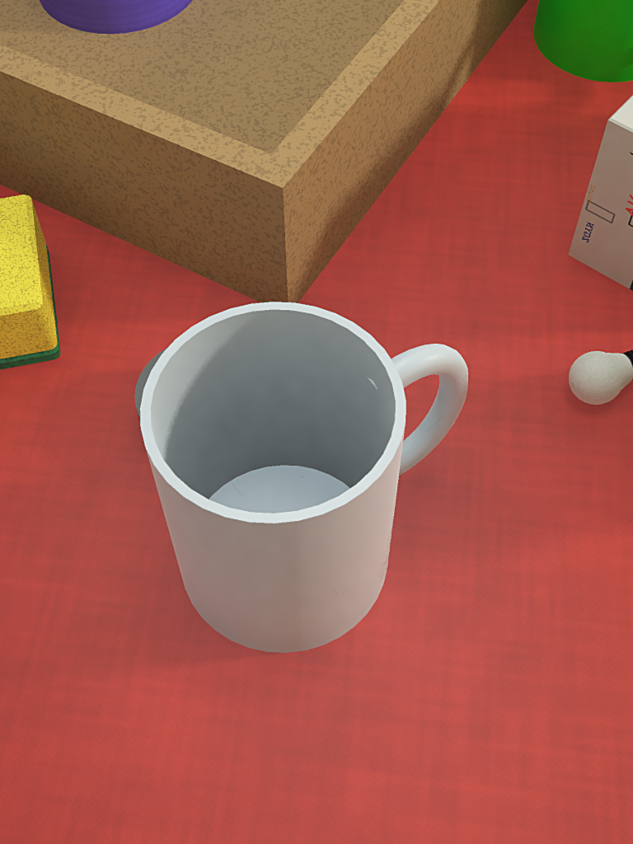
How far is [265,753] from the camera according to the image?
340 millimetres

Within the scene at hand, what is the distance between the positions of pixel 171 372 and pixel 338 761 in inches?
5.55

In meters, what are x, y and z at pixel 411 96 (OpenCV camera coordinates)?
(0.043, -0.148, 0.462)

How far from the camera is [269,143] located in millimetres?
497

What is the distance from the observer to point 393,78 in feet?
1.416

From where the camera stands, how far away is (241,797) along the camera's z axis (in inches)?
13.07

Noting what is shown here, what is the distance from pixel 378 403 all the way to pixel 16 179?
0.804 feet

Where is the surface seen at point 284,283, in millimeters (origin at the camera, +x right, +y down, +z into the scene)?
(-13, -58, 425)

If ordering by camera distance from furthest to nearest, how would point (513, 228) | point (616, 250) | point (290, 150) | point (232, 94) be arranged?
point (232, 94)
point (513, 228)
point (616, 250)
point (290, 150)

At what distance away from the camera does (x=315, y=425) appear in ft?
1.208

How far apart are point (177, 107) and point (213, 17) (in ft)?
0.242

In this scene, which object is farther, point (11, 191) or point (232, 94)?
point (232, 94)

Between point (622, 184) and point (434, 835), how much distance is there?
0.259 metres

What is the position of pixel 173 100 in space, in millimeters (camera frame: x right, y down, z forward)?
(-72, -163, 514)

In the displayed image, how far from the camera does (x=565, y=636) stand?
361 mm

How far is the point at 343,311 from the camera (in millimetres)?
443

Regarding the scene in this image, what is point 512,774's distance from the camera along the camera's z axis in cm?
33.6

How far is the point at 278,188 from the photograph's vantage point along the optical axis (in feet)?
1.247

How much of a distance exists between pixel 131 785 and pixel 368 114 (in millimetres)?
276

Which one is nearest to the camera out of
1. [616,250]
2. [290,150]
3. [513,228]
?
[290,150]

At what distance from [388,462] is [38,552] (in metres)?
0.161
